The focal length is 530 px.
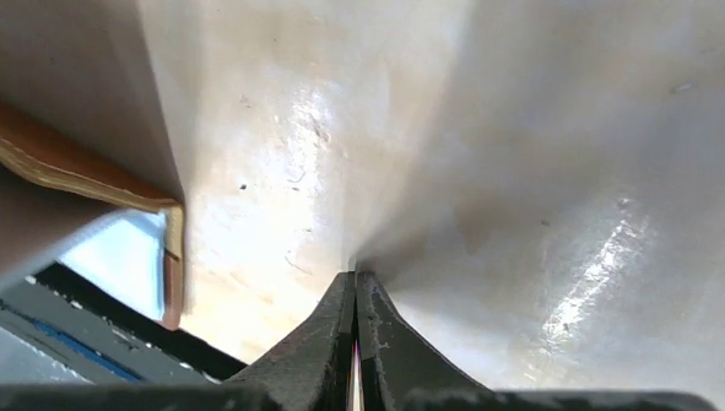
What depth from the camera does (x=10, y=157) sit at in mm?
133

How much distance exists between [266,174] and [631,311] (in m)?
0.092

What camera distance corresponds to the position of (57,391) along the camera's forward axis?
3.4 cm

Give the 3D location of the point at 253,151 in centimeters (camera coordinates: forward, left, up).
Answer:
(13.5, 2.8, 1.4)

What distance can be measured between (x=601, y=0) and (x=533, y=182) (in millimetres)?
36

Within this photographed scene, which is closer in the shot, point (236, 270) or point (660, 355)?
point (660, 355)

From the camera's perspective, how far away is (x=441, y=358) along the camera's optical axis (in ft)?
0.286

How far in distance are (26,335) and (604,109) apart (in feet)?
1.343

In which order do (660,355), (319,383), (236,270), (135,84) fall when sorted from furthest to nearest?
(236,270) > (135,84) > (660,355) > (319,383)

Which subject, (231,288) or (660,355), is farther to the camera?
(231,288)

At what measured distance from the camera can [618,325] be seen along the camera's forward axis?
0.117 m

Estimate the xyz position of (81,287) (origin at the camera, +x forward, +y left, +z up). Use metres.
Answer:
(0.282, 0.149, -0.044)

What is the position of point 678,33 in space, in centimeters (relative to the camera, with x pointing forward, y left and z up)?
(7.4, -4.5, 2.4)

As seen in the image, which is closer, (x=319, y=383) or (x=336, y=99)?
(x=319, y=383)

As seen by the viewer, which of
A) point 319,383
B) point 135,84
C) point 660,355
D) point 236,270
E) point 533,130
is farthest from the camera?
point 236,270

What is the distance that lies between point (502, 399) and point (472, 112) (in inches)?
2.84

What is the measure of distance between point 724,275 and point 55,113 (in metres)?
0.183

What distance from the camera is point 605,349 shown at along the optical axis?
0.124 m

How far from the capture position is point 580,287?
0.114 meters

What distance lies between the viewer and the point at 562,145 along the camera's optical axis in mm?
94

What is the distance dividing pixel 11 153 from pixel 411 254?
10.3cm

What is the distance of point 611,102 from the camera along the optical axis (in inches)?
3.35

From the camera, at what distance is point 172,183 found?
0.535 ft
